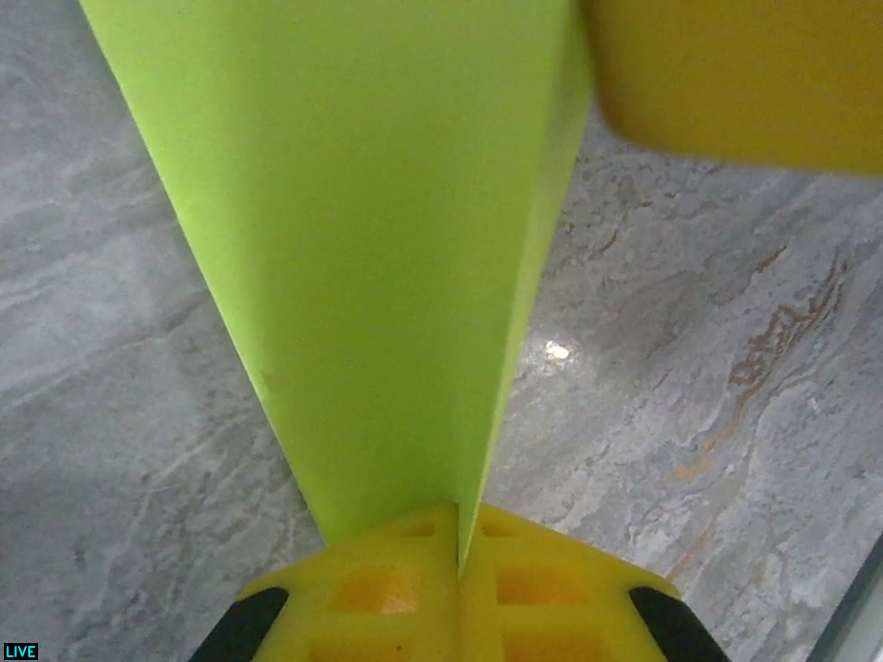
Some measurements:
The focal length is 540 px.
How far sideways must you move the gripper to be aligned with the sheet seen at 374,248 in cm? left 1.2
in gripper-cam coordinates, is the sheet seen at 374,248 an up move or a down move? up
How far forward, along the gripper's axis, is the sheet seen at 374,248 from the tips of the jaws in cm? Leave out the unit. 0.5
